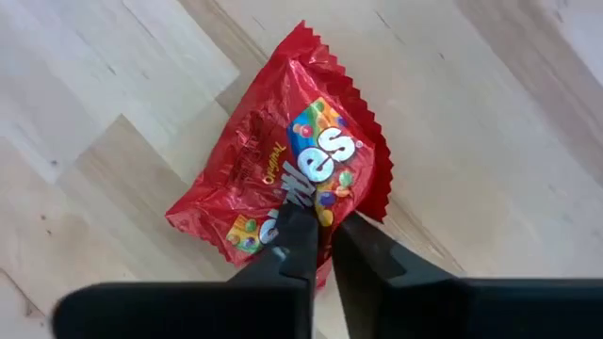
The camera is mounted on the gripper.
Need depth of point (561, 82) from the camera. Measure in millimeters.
102

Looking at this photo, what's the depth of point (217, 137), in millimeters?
116

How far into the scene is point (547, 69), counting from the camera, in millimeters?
101

